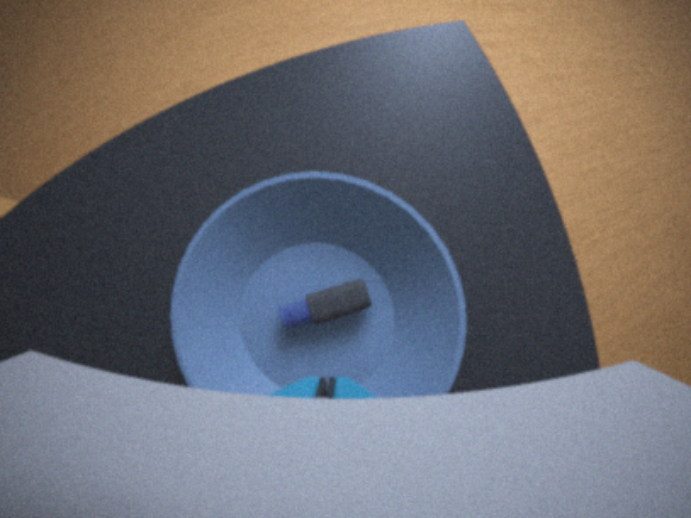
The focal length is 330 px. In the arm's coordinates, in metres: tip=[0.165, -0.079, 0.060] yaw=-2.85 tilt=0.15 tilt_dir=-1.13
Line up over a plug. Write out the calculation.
Plug: at (326, 304)
Going straight down, the gripper lands at: (337, 356)
Offset right in the image ≈ -0.004 m
Offset up in the image ≈ 0.027 m
Image right, in the arm's axes = (cos(yaw), sin(yaw)) = (cos(-2.85), sin(-2.85)) = (-0.958, -0.287)
Image up, in the arm's axes = (-sin(yaw), cos(yaw)) = (0.287, -0.958)
Move = offset right × image right + offset up × image up = -0.004 × (-0.958, -0.287) + 0.027 × (0.287, -0.958) = (0.012, -0.025) m
Goal = tip + move = (0.165, -0.079) + (0.012, -0.025) = (0.177, -0.104) m
Length of the move = √(0.012² + (-0.025)²) = 0.028 m
Lined up already (within 0.02 m)? 0.028 ≥ 0.02, so no
